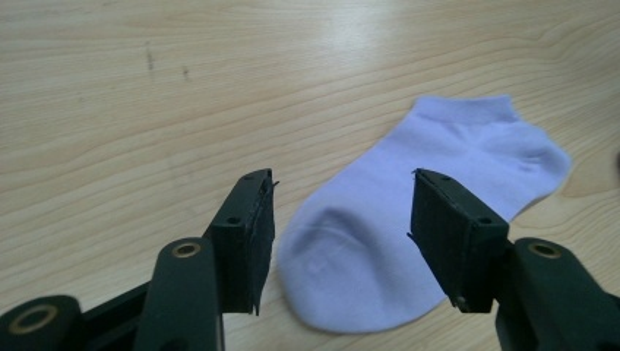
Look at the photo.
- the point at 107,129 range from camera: 18.1 centimetres
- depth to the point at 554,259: 6.3 centimetres
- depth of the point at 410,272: 14.7 centimetres
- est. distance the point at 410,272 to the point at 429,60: 16.8 centimetres
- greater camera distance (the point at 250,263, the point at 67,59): The point at 67,59
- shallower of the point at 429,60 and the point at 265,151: The point at 265,151
